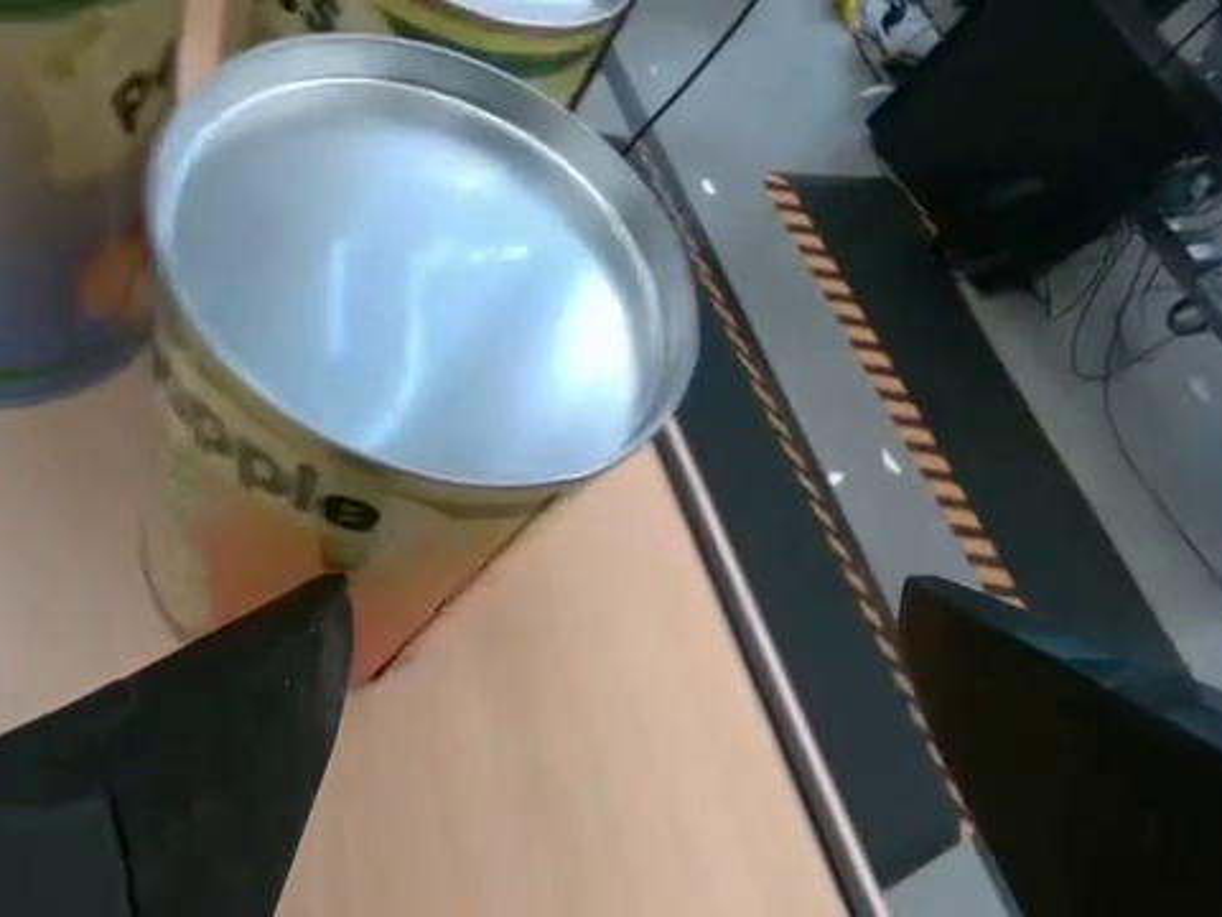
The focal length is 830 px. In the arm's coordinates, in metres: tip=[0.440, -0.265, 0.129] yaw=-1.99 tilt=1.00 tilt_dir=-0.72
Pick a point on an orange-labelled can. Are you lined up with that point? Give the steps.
Orange-labelled can: at (418, 255)
Spot straight below the gripper: (450, 743)
Offset right in the picture ≈ -0.038 m
Offset up in the picture ≈ 0.037 m
Picture right, in the arm's axes = (cos(yaw), sin(yaw)) = (cos(-1.99), sin(-1.99)) = (-0.407, -0.913)
Picture up, in the arm's axes = (-sin(yaw), cos(yaw)) = (0.913, -0.407)
Move = offset right × picture right + offset up × picture up = -0.038 × (-0.407, -0.913) + 0.037 × (0.913, -0.407) = (0.049, 0.020) m
New position = tip + move = (0.440, -0.265) + (0.049, 0.020) = (0.489, -0.245) m
Length of the move = √(0.049² + 0.020²) = 0.053 m
Lined up (within 0.02 m)? 0.053 ≥ 0.02, so no
